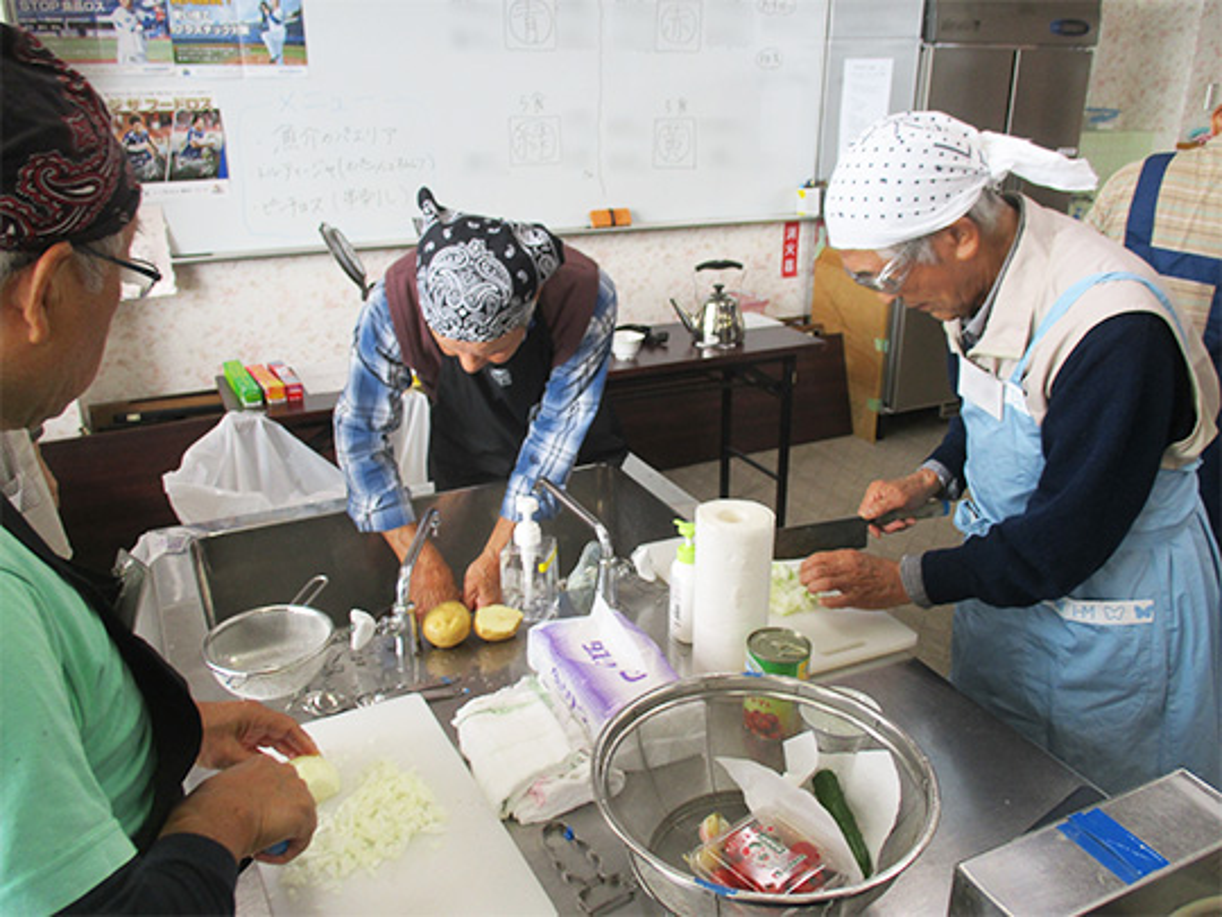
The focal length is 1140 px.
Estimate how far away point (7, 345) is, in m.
0.803
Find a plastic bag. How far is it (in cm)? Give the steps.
Pixel: (247, 472)
Edges: (161, 478), (333, 465)
Size in the image = sqrt((333 - 161)^2 + (478 - 465)^2) = 172 px
Actual size ≈ 34.8 cm
Distance = focal length * actual size / size in the image = 1140 * 34.8 / 172 = 230.7 cm
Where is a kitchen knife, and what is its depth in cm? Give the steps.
Pixel: (842, 533)
Edges: (772, 549), (949, 506)
Size in the image = sqrt((949 - 772)^2 + (549 - 506)^2) = 182 px
Actual size ≈ 24.4 cm
Distance = focal length * actual size / size in the image = 1140 * 24.4 / 182 = 152.8 cm
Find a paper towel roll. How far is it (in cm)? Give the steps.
Pixel: (729, 580)
Edges: (718, 671), (741, 501)
Size in the image = sqrt((741 - 718)^2 + (671 - 501)^2) = 172 px
Actual size ≈ 18.3 cm
Distance = focal length * actual size / size in the image = 1140 * 18.3 / 172 = 121.3 cm
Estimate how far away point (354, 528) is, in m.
1.649
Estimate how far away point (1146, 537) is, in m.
1.307
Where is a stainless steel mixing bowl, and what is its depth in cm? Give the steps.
Pixel: (698, 784)
Edges: (594, 775), (937, 793)
Size in the image = sqrt((937 - 594)^2 + (793 - 775)^2) = 343 px
Actual size ≈ 32.0 cm
Distance = focal length * actual size / size in the image = 1140 * 32.0 / 343 = 106.4 cm
